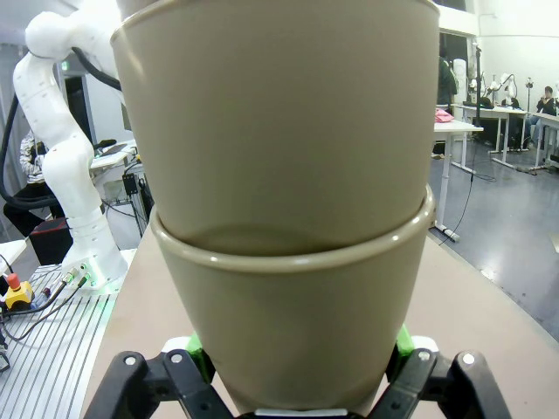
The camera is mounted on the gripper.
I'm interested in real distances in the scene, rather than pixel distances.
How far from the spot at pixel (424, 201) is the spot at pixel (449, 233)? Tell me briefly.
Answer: Estimated: 243.7 cm.
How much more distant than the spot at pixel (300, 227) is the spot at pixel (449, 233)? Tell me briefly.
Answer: Looks like 210.4 cm.
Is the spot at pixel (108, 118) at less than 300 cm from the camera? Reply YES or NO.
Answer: NO.
